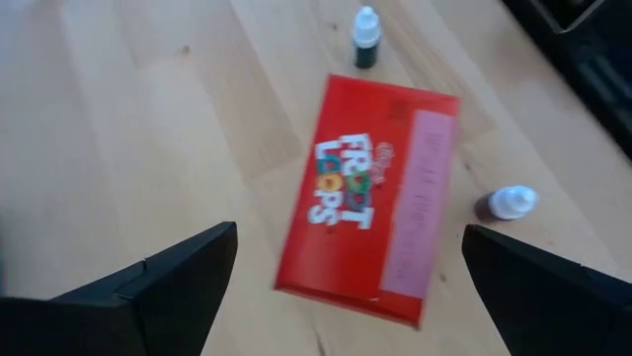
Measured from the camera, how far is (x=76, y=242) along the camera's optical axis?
8.98 inches

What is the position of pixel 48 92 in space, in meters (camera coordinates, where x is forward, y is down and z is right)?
(0.263, -0.073, -0.224)

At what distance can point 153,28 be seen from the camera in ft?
0.880

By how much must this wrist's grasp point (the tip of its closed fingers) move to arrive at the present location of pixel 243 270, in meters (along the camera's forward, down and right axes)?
(0.102, 0.040, -0.060)

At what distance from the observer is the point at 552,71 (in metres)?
0.226

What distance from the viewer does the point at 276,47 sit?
25.2cm

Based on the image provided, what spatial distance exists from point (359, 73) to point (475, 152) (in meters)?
0.100

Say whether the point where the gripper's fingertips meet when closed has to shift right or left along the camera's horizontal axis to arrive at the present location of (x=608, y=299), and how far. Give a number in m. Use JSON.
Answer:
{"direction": "right", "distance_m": 0.045}

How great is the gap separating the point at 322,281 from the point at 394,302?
0.020m

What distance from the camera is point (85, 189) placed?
0.238 metres

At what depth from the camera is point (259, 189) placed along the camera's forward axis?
0.736ft

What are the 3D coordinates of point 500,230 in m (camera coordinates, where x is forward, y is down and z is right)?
(0.203, 0.032, 0.116)

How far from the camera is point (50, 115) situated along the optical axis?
25.7 centimetres

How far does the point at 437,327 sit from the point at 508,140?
13.1 centimetres

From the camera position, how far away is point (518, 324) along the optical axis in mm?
81

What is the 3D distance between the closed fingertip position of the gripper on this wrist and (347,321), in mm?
112

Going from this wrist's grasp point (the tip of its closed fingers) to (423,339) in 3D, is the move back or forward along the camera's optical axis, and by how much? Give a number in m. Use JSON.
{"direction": "forward", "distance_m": 0.082}

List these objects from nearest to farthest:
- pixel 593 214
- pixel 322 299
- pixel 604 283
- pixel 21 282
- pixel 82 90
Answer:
pixel 604 283 < pixel 322 299 < pixel 593 214 < pixel 21 282 < pixel 82 90

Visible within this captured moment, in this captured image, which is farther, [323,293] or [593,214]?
[593,214]

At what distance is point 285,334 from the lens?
0.199m

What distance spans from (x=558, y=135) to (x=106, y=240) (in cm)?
32.3

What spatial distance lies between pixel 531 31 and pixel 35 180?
1.291ft

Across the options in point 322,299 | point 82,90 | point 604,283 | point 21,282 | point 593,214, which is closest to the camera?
point 604,283

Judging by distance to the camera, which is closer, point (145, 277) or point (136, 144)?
point (145, 277)

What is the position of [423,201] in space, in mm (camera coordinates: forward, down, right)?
(92, 6, 30)

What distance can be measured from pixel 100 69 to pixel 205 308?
265 millimetres

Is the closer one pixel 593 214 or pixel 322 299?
pixel 322 299
